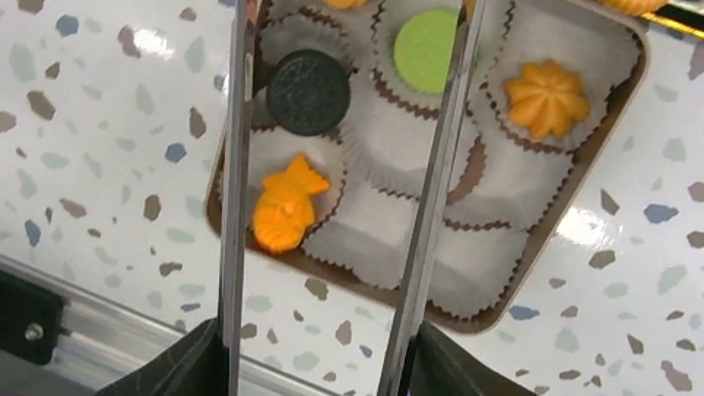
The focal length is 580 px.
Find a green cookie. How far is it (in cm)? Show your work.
Pixel: (428, 46)
Opposite edges: (415, 88), (429, 9)
Span in pixels = sqrt((429 - 415)^2 + (88 - 9)^2) = 80 px
True span: about 4.2 cm
Depth = focal length * true span / span in pixels = 580 * 4.2 / 80 = 30.4 cm
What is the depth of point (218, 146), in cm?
36.9
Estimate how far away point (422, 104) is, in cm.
31.6
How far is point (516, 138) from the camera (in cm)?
31.4
